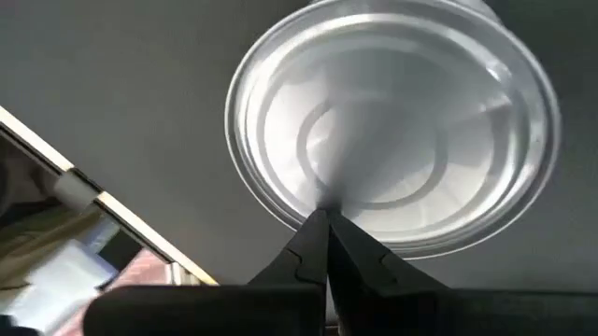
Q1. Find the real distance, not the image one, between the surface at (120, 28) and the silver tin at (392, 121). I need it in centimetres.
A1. 10.3 centimeters.

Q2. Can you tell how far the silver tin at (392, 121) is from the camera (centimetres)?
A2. 10.2 centimeters.

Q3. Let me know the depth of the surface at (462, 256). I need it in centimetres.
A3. 14.1 centimeters.

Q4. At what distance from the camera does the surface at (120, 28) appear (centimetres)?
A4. 10.9 centimeters.

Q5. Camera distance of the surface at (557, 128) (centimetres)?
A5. 9.1 centimeters.

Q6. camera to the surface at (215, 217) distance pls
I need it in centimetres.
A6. 17.2 centimeters.

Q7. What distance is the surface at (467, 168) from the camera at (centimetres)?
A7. 10.5 centimeters.

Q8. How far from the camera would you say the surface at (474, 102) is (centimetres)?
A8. 9.3 centimeters.

